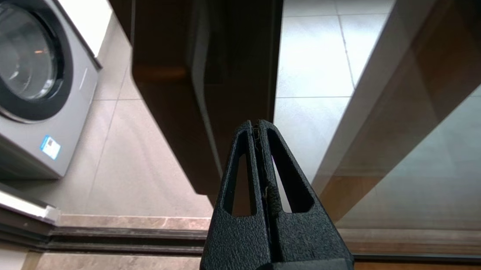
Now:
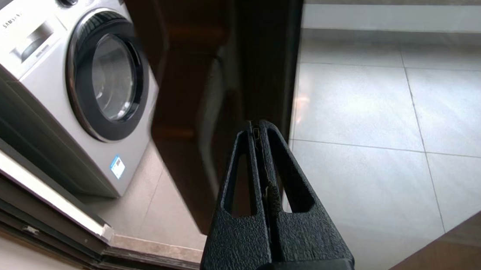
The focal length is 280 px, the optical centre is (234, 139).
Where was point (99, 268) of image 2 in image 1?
[48, 249]
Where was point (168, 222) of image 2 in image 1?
[114, 195]
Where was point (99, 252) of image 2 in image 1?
[45, 234]
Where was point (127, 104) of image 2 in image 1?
[50, 81]
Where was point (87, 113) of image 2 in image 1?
out of view
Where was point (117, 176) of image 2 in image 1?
[53, 156]
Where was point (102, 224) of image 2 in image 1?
[44, 206]
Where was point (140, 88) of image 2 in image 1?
[62, 62]
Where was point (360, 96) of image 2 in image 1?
[295, 48]
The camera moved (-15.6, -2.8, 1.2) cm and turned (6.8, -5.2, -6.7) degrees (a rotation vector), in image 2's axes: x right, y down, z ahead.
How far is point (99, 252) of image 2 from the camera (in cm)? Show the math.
Match in image 1: (45, 234)
Lens distortion: small
Without the rotation = (45, 234) rotated by (-6.8, 5.2, 6.7) degrees = (62, 245)
Parallax in x = 62 - 99 = -37 px
Pixels from centre = 62 - 234 = -172 px
Depth = (focal length × move right - pixels from centre × move ahead) / parallax = (280 × (-15.6) - (-172) × 1.2) / (-37) = (-4368 - (-206.4)) / (-37) = -4161.6 / (-37) = 112.5 cm
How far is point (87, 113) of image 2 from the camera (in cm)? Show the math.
Match in image 1: out of view, so can't triangulate
Estimated depth ≈ 91.8 cm
